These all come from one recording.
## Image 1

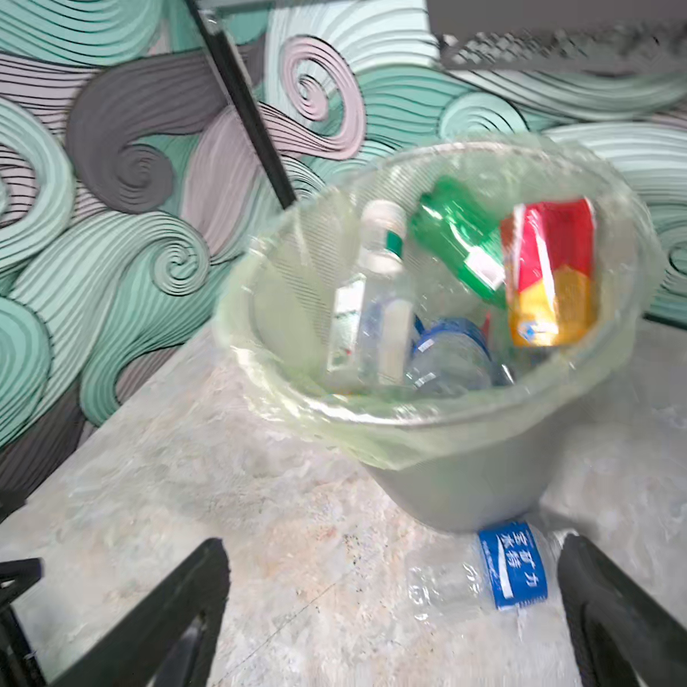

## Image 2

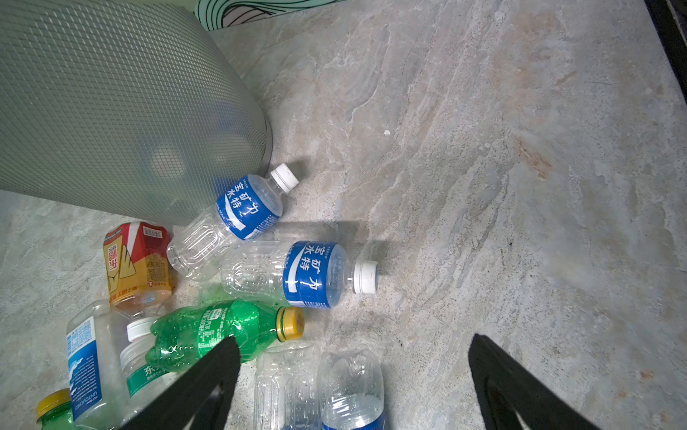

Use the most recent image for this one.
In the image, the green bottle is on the left.
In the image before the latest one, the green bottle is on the right.
